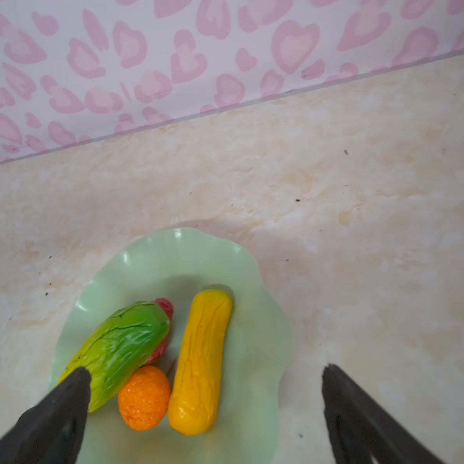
From the fruit bowl seen at 173,263, the jaws are off to the right as seen in the photo.
Decreasing the gripper's distance from the small orange ball requires a lateral move to the left.
As the camera sees it, getting the yellow-orange gourd seen at 194,398 to the fruit bowl seen at 173,263 takes a move of 27 millimetres to the left, 98 millimetres up and 80 millimetres forward.
For the fruit bowl seen at 173,263 versus the small orange ball in the camera frame, the vertical direction is up.
